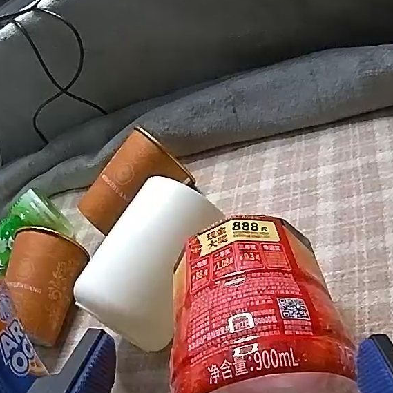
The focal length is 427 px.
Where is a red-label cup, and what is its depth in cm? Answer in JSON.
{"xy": [265, 346], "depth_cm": 14.9}
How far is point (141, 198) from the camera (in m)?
0.268
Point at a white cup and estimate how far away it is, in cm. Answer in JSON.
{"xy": [147, 270], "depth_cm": 24.2}
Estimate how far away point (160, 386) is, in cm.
25.7
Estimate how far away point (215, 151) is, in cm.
39.5
